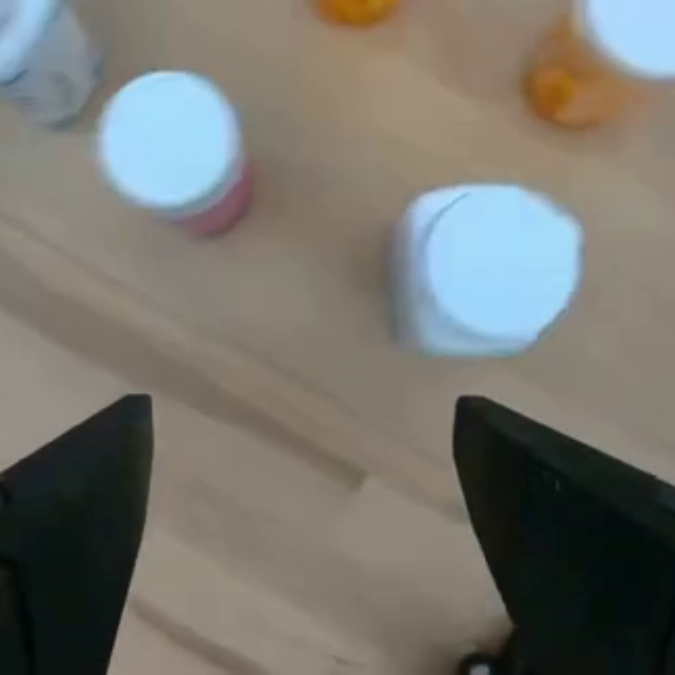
Q: How far should you strafe to line up with the small bottle at (657,19)?
A: For the small bottle at (657,19): 0.101 m right.
Q: Lateral offset direction of the white cap at (171,140) relative to the TCP: left or right?
A: Left for the white cap at (171,140).
Q: which way to nudge the arm for the white bottle at (486,259), left or right
A: My answer: right.
Q: Would a 0.06 m advance of the TCP along its approach vector fall short of the white bottle at (486,259)? Reply YES or NO.
A: YES
